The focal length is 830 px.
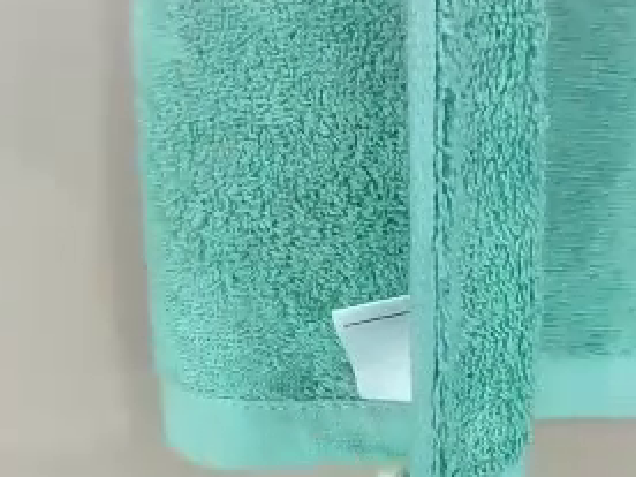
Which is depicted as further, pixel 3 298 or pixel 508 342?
pixel 3 298

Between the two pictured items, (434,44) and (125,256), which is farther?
(125,256)

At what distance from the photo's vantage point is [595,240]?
0.212 metres

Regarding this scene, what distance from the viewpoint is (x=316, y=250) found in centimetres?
20.8

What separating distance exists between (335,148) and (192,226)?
4.4cm

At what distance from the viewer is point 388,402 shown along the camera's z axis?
0.705 feet

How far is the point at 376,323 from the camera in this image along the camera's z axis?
20.8cm

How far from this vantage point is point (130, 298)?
22.6 centimetres

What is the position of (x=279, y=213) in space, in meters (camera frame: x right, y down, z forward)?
(-0.010, -0.006, 0.210)

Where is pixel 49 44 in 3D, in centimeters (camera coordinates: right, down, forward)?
(-7.2, -5.3, 21.3)

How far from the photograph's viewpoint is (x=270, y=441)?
0.748 ft

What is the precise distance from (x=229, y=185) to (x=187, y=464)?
0.083m

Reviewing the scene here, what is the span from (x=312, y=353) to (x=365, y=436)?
0.029 metres

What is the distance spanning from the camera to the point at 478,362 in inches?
5.55

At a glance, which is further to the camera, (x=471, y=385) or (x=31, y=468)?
(x=31, y=468)

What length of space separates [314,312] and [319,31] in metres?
0.070

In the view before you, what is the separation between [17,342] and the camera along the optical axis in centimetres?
23.2

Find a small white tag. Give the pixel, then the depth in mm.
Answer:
(376,349), 209 mm
